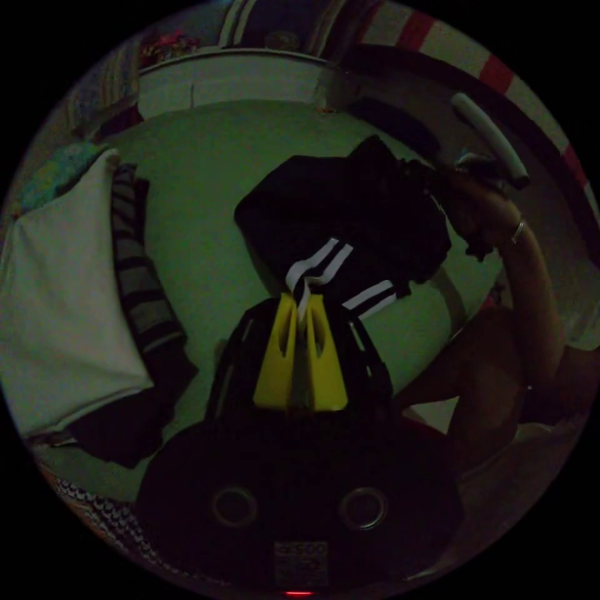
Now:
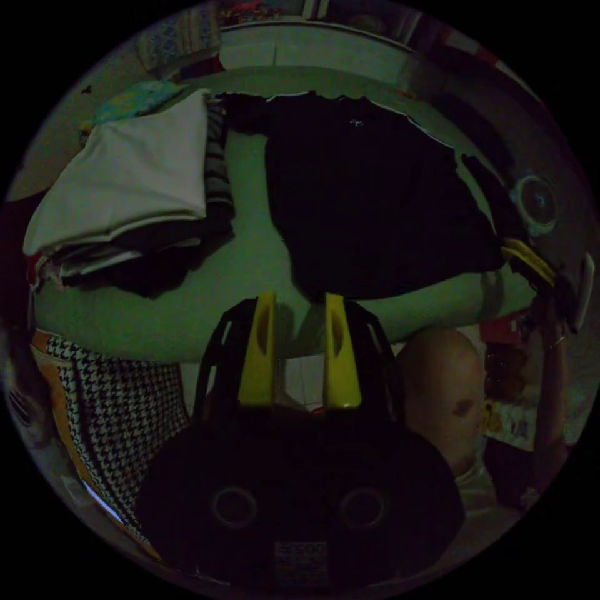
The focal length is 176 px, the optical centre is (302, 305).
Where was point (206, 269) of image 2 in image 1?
[183, 417]
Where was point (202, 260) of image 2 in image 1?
[173, 409]
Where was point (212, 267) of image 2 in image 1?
[189, 414]
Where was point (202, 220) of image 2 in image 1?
[149, 388]
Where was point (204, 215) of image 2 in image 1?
[149, 384]
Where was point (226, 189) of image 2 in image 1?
[163, 313]
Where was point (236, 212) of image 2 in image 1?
[188, 332]
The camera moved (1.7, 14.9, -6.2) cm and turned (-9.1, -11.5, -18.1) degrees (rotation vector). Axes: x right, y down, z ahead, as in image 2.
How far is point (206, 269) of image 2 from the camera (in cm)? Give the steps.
Same point in image 1: (183, 417)
Lens distortion: too large to triangulate
Estimated depth ≈ 31.6 cm
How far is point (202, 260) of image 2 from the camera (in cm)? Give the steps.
Same point in image 1: (173, 409)
Lens distortion: too large to triangulate
Estimated depth ≈ 31.4 cm
